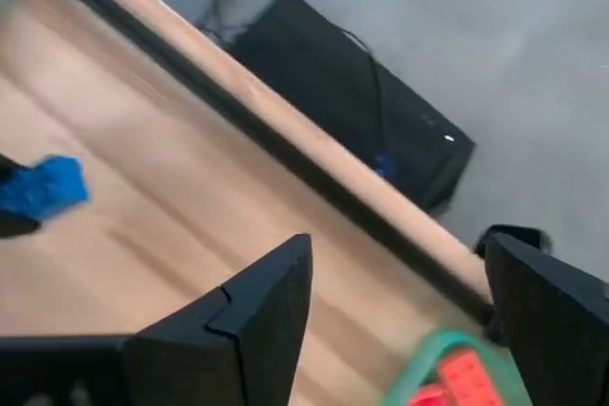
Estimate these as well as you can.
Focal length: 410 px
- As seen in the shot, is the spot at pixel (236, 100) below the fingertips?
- No.
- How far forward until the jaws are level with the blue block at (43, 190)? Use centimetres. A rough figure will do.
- 15 cm.
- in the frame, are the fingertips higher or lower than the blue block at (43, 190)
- Lower.
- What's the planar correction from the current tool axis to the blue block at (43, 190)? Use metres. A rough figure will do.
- Left: 0.22 m, down: 0.05 m.
